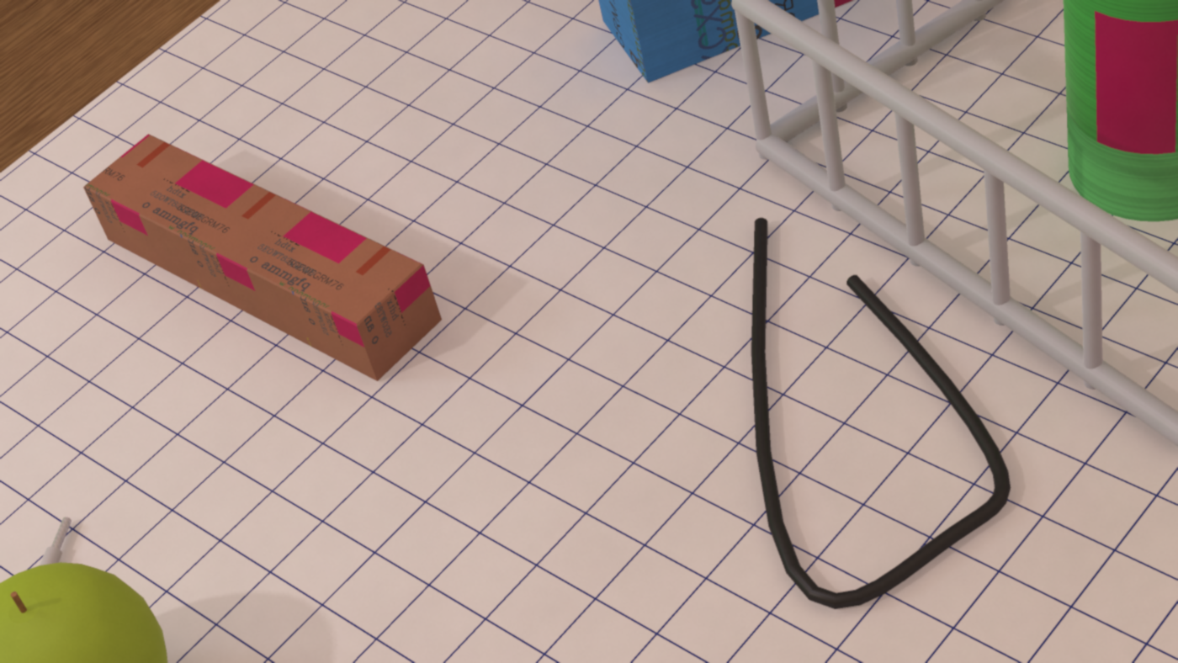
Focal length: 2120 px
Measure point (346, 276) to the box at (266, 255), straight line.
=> 0.045 m
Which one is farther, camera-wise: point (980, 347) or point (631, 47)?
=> point (631, 47)
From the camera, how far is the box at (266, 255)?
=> 0.972 m
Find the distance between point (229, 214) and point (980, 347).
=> 0.355 m
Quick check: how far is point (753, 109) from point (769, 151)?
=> 0.022 m
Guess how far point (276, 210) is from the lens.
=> 0.993 m
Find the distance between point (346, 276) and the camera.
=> 0.952 m
